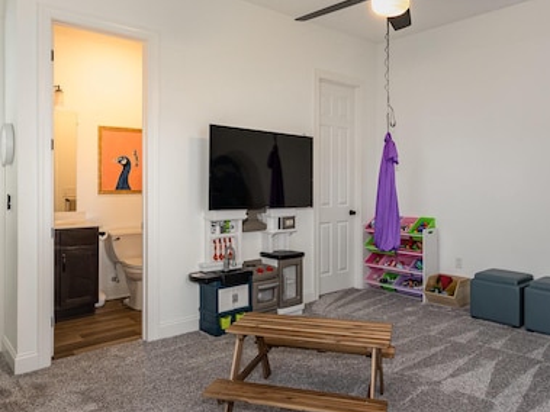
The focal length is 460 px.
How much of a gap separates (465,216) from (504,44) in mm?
1780

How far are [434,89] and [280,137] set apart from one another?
192 centimetres

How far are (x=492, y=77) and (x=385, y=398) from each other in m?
3.37

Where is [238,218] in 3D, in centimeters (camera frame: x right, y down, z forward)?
(-33, 10, 422)

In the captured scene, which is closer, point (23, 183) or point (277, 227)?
point (23, 183)

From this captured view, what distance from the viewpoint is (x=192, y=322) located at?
4031mm

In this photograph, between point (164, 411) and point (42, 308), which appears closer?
point (164, 411)

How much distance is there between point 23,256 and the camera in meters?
3.18

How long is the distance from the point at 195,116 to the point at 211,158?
42 centimetres

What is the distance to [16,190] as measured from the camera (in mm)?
3156

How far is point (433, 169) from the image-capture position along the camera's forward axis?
506cm

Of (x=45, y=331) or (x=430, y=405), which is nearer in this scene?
(x=430, y=405)

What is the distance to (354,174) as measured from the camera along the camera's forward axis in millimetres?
5504

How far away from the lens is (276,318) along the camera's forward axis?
2.80 meters

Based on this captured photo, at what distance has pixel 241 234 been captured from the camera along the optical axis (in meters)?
4.32

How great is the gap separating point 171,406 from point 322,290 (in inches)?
108

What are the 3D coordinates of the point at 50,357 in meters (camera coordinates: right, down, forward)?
(-1.55, 1.04, 3.30)

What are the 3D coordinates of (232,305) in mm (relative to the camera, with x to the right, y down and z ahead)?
(-349, 829, 3943)

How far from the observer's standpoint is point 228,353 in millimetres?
3495

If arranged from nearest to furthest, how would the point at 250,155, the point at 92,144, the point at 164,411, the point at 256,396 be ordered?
the point at 256,396, the point at 164,411, the point at 250,155, the point at 92,144

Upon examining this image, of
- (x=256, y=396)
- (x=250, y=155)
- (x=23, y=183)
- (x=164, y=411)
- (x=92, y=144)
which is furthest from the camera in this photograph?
(x=92, y=144)

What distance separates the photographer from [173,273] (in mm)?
3915

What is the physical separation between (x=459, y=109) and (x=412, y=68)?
2.53 feet
